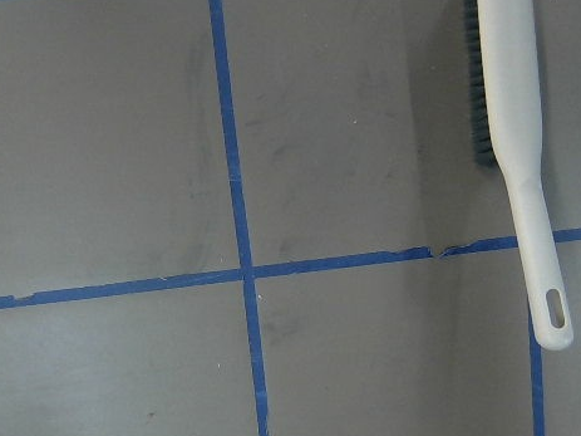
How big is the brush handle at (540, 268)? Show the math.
True size ≈ 12.2 cm
Edge pixels: (523, 179), (557, 349)
Size in the image = √((557 − 523)² + (349 − 179)²) = 173 px
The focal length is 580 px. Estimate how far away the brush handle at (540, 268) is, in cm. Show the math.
Distance = focal length × true size / size in the image = 580 × 12.2 / 173 = 40.9 cm
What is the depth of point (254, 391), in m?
0.490
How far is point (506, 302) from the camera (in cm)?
49.0
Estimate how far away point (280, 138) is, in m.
0.465
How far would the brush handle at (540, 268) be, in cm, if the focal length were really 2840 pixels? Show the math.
Distance = focal length × true size / size in the image = 2840 × 12.2 / 173 = 200.3 cm
